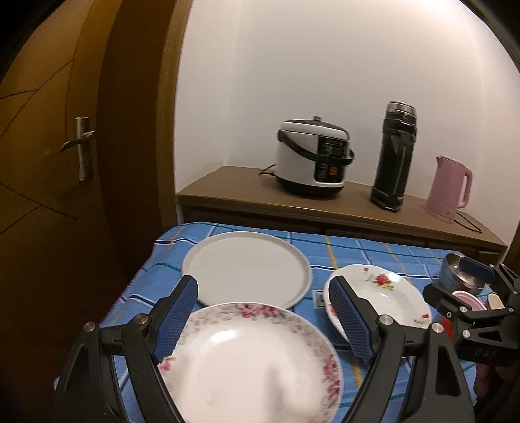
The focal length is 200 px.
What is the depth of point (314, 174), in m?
0.477
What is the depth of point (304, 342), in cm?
18.2
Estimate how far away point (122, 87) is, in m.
0.284
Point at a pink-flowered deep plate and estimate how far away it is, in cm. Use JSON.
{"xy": [247, 361], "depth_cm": 16.6}
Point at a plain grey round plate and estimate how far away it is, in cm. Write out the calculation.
Location: (245, 268)
Edge pixels: (181, 266), (312, 271)
Size in pixels = √((312 − 181)² + (271 − 266)²) = 131 px
Actual size ≈ 20.3 cm
Depth = focal length × actual size ÷ size in pixels = 200 × 20.3 ÷ 131 = 31.0 cm
